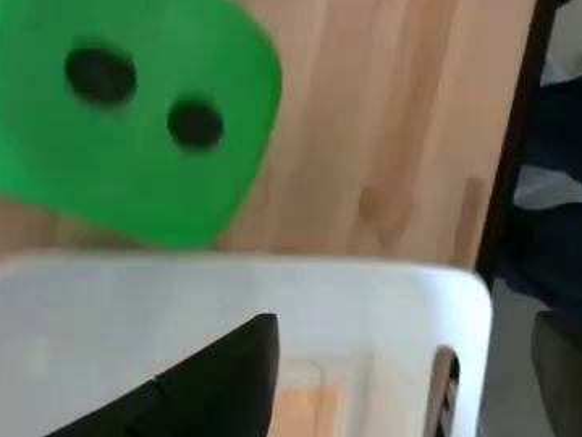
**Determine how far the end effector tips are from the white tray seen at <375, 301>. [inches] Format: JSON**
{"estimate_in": 6.0}

